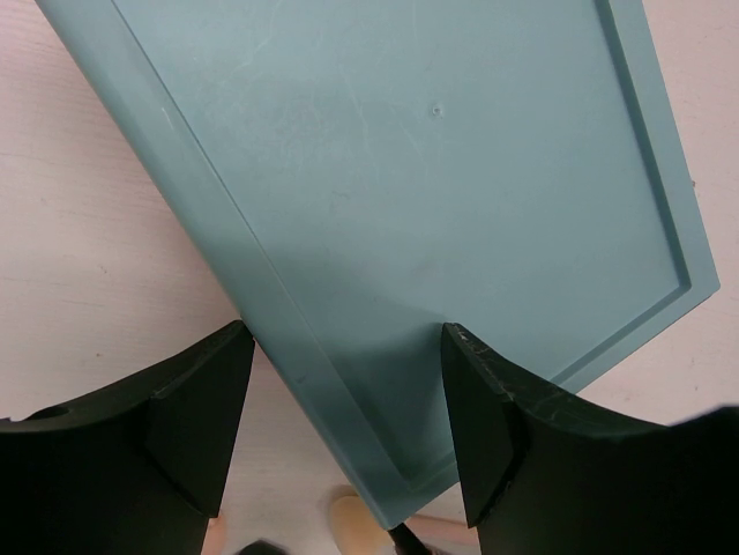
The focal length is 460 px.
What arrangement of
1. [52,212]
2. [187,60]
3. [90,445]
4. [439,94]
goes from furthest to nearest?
[52,212] > [439,94] > [187,60] > [90,445]

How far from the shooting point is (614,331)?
17.0cm

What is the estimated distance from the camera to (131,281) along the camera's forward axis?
0.254m

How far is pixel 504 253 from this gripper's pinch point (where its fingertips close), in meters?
0.059

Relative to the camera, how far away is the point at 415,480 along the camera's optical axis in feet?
0.506

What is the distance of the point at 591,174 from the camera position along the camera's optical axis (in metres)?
0.154

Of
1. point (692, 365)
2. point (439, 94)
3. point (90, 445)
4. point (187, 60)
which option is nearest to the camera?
point (90, 445)

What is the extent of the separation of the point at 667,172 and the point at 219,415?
169 mm

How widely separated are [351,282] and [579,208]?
0.084 m

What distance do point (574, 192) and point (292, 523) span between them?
0.905 ft

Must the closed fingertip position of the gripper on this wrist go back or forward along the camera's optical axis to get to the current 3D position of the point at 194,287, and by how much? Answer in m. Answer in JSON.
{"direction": "forward", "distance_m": 0.115}

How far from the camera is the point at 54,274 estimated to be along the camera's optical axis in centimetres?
24.3

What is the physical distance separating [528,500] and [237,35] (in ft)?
0.397

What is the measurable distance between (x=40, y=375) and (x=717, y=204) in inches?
19.69

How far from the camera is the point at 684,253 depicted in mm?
170

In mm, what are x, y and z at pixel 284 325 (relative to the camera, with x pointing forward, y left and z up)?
(129, 22, -12)

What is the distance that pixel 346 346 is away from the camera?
13.8cm

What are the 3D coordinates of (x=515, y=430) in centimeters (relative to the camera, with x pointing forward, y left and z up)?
(7.5, -2.6, -2.5)

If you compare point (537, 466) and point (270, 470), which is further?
point (270, 470)

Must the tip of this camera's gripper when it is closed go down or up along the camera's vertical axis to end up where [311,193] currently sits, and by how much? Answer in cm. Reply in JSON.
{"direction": "up", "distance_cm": 4.1}

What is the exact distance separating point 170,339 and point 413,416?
173 mm

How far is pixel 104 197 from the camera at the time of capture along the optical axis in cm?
24.3

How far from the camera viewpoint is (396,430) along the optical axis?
0.149 metres

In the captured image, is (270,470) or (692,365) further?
(692,365)

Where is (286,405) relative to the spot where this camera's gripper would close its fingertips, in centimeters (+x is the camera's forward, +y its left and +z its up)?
(14.3, 4.2, -6.3)

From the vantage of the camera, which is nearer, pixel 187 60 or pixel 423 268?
pixel 187 60

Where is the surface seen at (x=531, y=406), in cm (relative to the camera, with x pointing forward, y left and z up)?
(7.9, -3.0, -2.2)
